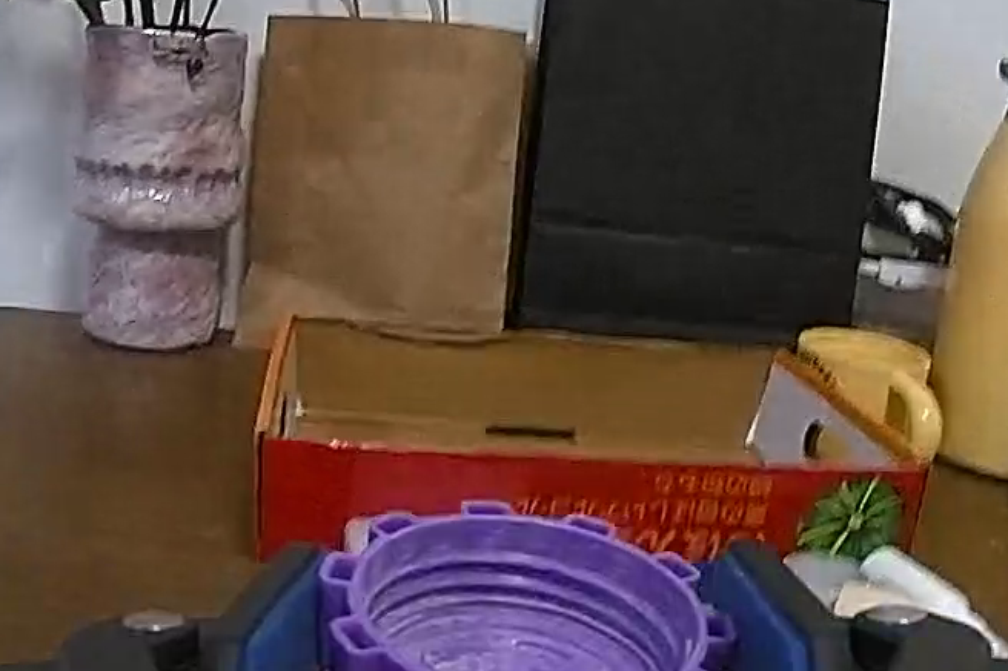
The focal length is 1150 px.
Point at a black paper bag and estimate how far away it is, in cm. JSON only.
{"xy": [701, 145], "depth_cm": 82.6}
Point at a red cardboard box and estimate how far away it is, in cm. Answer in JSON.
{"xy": [530, 395], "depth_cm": 74.2}
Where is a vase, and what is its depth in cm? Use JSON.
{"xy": [163, 95], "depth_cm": 77.8}
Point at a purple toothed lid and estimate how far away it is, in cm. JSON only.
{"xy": [513, 657], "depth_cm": 14.2}
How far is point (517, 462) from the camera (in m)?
0.509
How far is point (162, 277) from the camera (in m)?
0.821
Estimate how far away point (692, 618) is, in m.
0.137
